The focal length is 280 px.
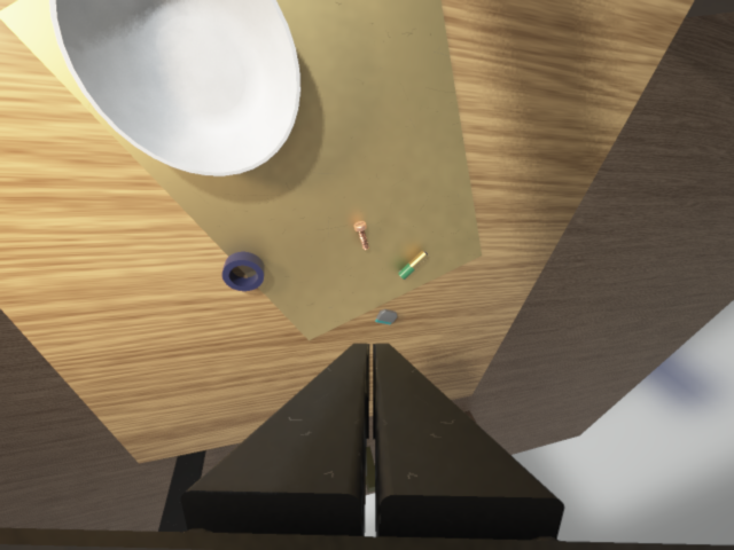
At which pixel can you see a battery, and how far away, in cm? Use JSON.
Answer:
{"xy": [413, 265], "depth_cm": 40.6}

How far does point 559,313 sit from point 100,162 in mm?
2768

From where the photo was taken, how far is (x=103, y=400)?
429 millimetres

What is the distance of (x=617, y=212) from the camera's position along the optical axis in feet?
5.775

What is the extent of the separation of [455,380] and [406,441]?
2.314 feet

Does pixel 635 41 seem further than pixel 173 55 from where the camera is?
Yes

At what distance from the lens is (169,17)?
0.211 metres

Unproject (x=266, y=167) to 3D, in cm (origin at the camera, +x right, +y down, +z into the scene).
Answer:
(-10.5, -11.3, 29.3)

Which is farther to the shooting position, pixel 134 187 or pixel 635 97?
pixel 635 97

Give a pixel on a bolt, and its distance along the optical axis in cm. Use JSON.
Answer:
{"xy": [361, 233], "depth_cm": 35.5}

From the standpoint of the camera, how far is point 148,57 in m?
0.221

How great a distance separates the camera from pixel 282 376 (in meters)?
0.502

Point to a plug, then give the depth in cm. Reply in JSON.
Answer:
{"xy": [385, 316], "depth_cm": 46.4}

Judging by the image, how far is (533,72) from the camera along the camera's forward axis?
30.4cm

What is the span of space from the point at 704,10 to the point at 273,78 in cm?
168.0

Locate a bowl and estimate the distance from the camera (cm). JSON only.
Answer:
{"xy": [186, 76], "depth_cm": 23.3}

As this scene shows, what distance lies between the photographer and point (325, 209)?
335 millimetres

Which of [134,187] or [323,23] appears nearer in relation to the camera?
[323,23]

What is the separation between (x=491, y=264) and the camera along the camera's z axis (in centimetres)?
46.5

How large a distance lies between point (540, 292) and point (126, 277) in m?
2.340

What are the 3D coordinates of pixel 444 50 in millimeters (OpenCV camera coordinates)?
(75, -218, 271)
